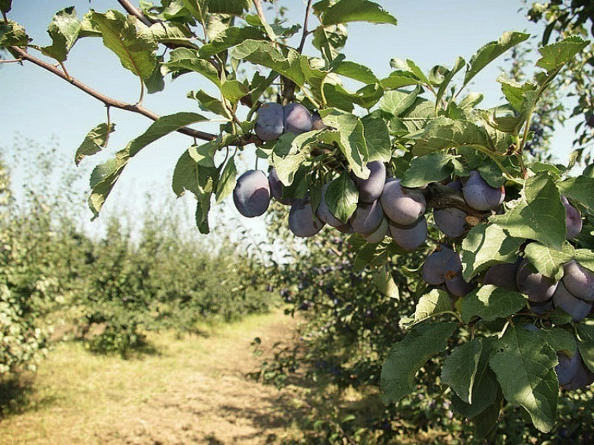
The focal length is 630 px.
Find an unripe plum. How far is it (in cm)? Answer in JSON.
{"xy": [252, 193], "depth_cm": 57.4}
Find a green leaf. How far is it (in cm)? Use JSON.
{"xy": [528, 374], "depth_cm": 47.4}
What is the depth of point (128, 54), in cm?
53.5
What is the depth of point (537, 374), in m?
0.472
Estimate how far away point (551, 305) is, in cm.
53.1
